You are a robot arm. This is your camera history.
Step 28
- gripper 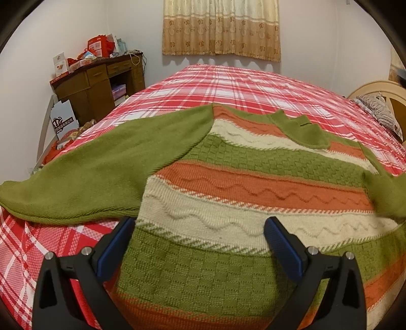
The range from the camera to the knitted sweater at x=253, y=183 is 13 centimeters.
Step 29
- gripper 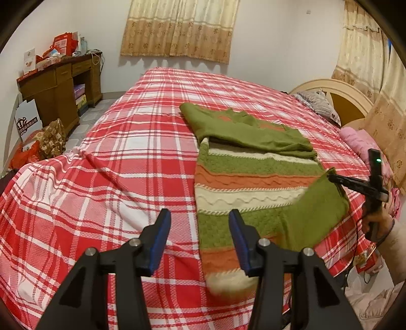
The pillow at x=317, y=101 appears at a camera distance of 116 centimeters.
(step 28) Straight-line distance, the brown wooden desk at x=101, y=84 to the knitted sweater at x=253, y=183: 160 centimeters.
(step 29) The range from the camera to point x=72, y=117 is 115 centimeters.
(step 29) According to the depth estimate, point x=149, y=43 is 145 centimeters from the camera.
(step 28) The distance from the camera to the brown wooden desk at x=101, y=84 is 109 centimeters.
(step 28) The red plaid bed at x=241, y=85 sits 45 centimeters from the camera.
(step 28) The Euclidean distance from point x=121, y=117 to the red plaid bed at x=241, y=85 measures 39 centimeters.
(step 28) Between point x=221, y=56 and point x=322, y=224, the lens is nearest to point x=322, y=224.
